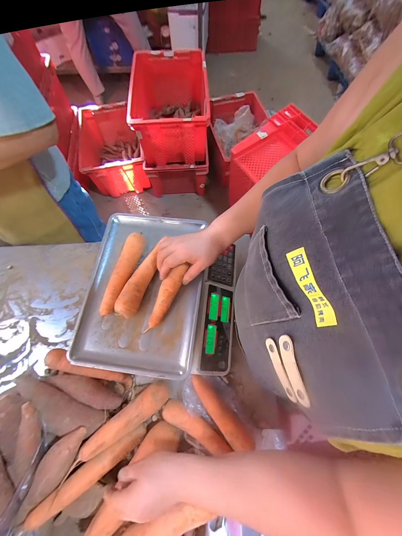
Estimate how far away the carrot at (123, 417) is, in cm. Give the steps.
Opposite edges: (80, 461), (166, 385)
True size ~ 22.7 cm
Size in the image = sqrt((166 - 80)**2 + (461 - 385)**2) = 115 px
Focal length ~ 210 px
Depth = focal length * true size / size in the image = 210 * 22.7 / 115 = 41.5 cm
